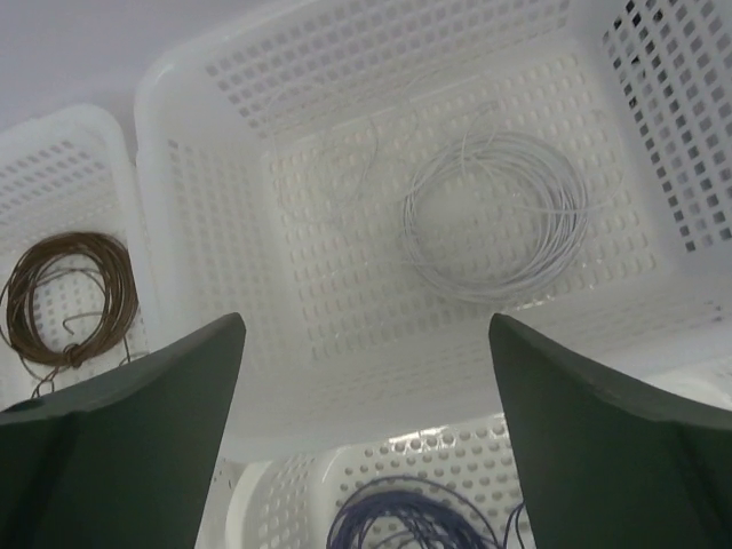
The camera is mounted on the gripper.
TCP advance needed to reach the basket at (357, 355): 3.6 inches
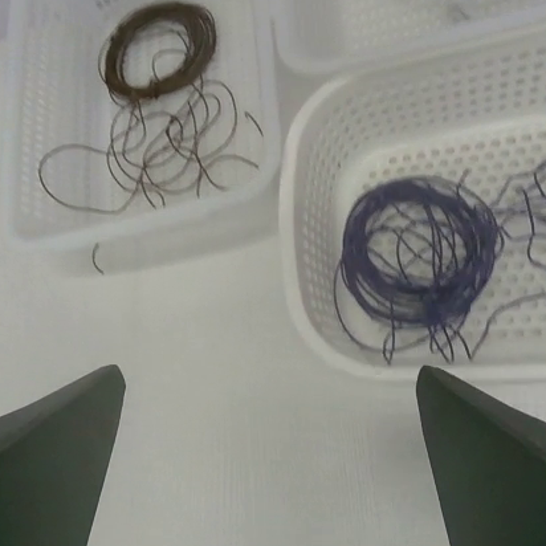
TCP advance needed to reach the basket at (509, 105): 12.4 inches
